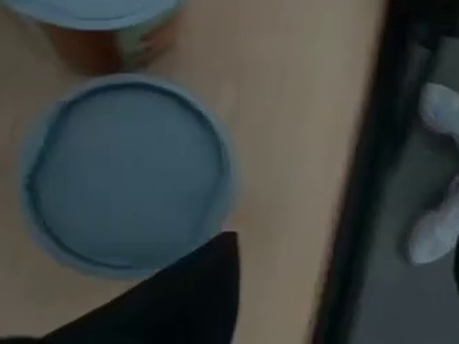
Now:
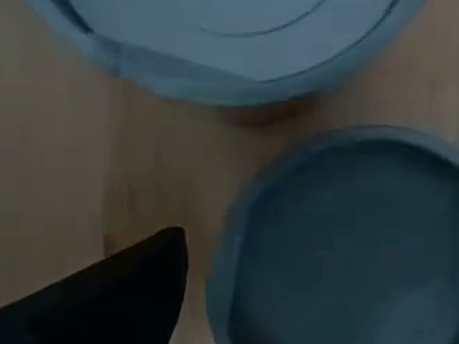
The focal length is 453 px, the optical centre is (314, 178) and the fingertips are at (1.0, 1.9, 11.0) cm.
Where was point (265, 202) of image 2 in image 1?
[71, 108]
